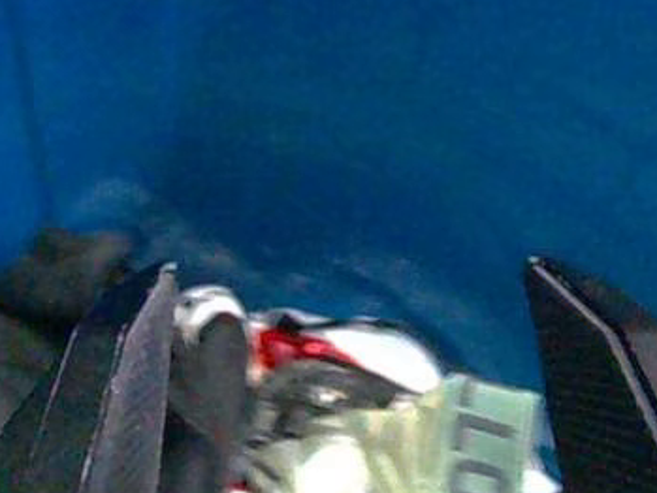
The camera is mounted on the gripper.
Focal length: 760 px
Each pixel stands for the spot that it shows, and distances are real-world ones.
[INFO] distance the spot at pixel <375, 243> to the spot at pixel <407, 10>: 109mm
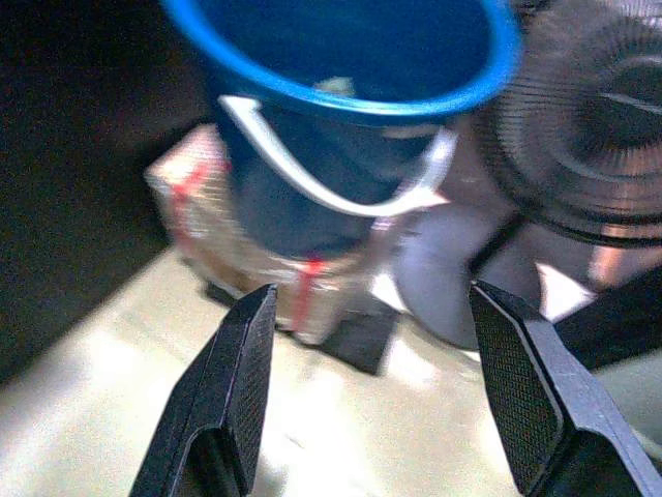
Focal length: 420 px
[INFO] distance the white handle at <328, 197> to the spot at pixel <536, 449>: 308mm
